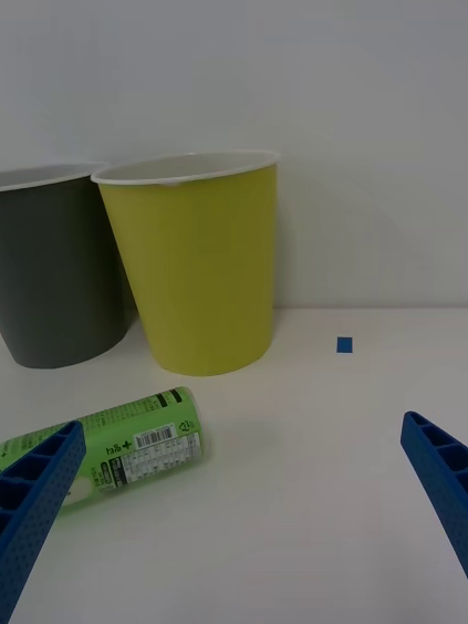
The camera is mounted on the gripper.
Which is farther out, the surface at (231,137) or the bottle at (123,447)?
the surface at (231,137)
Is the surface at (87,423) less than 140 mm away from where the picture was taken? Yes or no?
no
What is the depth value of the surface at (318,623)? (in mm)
~258 mm
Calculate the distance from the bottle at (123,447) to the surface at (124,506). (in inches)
~2 in
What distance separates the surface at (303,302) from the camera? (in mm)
~638 mm
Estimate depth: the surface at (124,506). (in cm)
~35 cm
